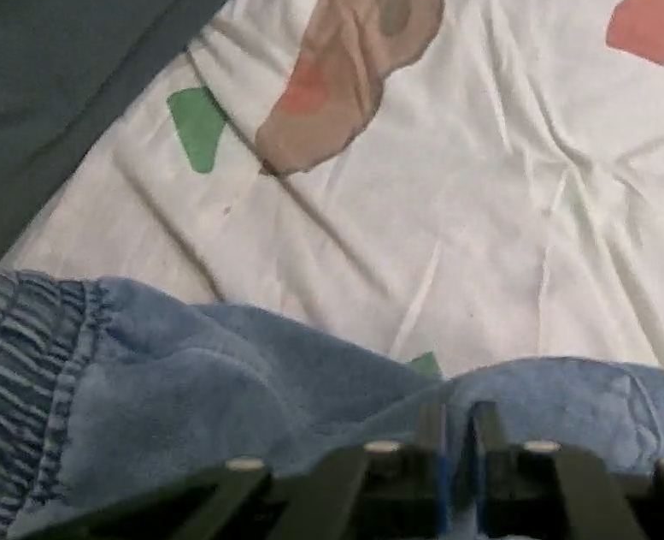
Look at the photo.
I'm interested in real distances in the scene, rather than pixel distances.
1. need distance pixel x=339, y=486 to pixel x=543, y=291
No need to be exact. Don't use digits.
twenty-two centimetres
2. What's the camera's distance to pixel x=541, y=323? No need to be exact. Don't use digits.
twenty-eight centimetres
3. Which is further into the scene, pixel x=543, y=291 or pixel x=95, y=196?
pixel x=95, y=196
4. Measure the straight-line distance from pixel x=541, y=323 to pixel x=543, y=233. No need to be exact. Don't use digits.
five centimetres
